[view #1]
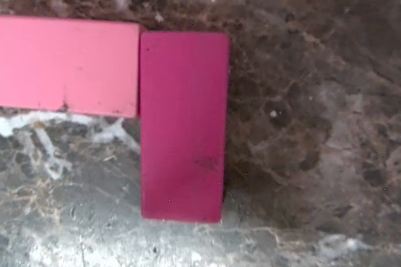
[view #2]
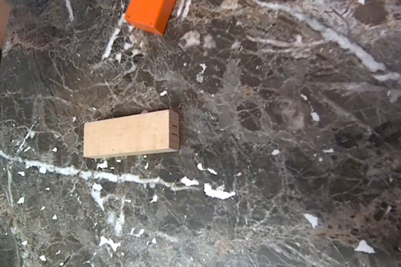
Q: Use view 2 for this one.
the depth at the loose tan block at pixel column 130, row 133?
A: 229 mm
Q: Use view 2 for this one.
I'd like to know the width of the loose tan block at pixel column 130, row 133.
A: 26 mm
